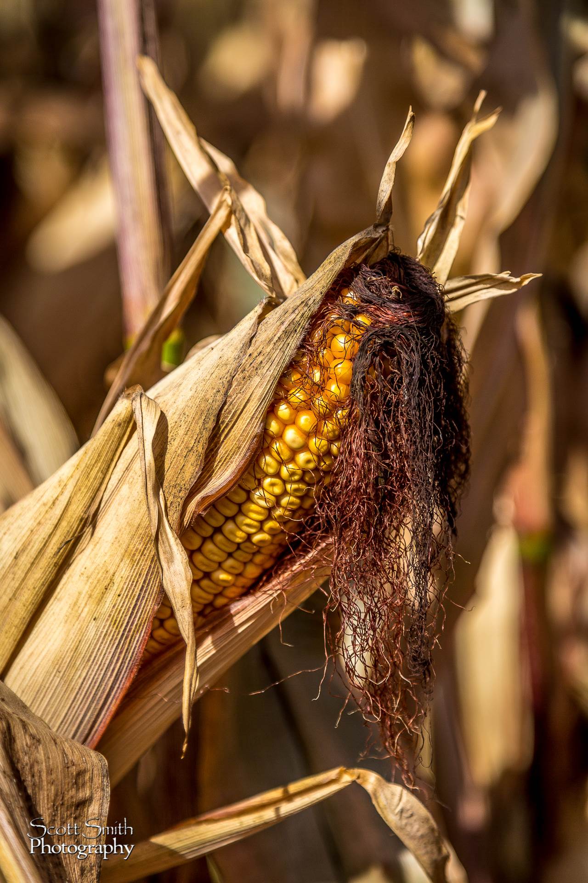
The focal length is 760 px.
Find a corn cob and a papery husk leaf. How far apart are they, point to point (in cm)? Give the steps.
Corn cob: pixel (272, 476), depth ~ 24.8 cm
Papery husk leaf: pixel (166, 545), depth ~ 24.2 cm
Difference across the image ~ 4.0 cm
Depth difference = 24.8 - 24.2 = 0.6 cm
Straight-line distance = sqrt(difference across the image**2 + depth difference**2) = sqrt(4.0**2 + 0.6**2) = 4.0 cm
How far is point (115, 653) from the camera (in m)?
0.255
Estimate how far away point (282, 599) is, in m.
0.279
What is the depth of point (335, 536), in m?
0.255
